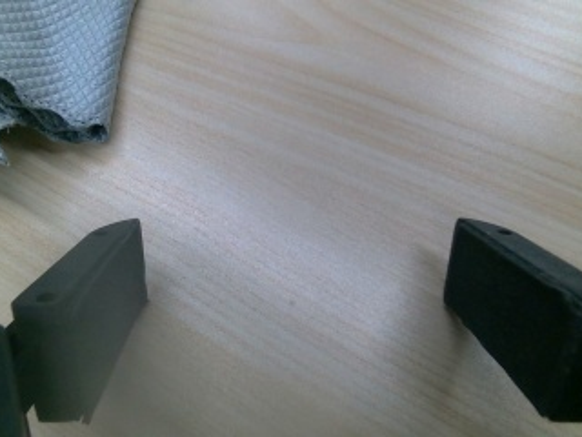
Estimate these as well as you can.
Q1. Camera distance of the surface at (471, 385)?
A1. 9.8 cm

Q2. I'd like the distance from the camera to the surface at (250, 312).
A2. 10.1 cm

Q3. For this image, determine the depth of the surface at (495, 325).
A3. 7.6 cm

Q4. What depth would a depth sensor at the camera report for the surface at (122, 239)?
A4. 7.7 cm

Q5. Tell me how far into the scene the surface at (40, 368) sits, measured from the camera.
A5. 5.8 cm

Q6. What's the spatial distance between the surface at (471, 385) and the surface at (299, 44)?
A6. 11.7 cm

